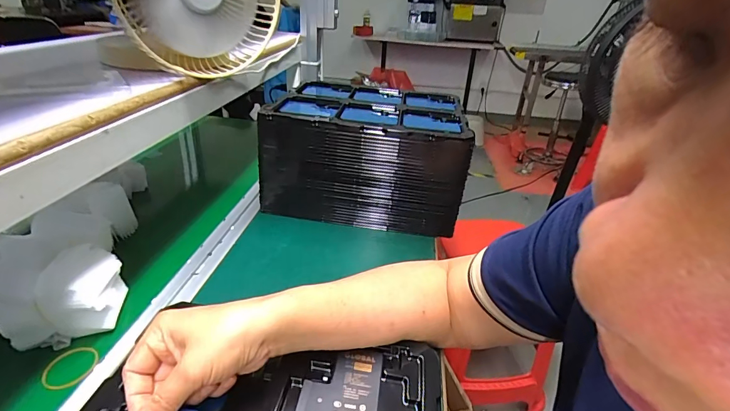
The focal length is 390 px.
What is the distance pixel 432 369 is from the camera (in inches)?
14.15

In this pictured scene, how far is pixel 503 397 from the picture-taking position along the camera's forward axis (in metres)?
1.088

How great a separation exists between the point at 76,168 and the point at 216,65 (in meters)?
0.250

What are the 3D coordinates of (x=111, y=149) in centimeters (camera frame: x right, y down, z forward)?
(-23.5, -5.2, 36.0)

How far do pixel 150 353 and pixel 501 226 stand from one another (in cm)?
104.6

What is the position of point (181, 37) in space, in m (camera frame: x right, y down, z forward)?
(-0.228, -0.209, 0.484)

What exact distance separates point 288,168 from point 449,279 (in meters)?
0.317

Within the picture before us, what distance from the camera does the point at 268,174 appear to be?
61.7 centimetres

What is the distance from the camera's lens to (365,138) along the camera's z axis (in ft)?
1.836

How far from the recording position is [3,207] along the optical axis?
10.64 inches

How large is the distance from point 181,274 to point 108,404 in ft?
0.691

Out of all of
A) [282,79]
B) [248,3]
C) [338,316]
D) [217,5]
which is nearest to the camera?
[338,316]

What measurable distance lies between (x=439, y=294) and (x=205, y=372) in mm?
224

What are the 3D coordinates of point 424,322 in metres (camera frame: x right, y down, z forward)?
(0.059, 0.115, 0.382)

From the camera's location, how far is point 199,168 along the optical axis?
3.583ft

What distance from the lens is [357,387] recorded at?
1.126ft

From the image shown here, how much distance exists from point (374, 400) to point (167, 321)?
0.182m

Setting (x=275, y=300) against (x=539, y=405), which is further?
(x=539, y=405)

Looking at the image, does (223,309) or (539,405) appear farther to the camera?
(539,405)

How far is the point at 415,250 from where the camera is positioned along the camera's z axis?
0.604 metres

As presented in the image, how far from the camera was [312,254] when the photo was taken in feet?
1.884

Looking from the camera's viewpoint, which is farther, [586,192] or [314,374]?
[314,374]

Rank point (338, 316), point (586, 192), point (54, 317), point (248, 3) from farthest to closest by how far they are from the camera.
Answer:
1. point (248, 3)
2. point (54, 317)
3. point (338, 316)
4. point (586, 192)
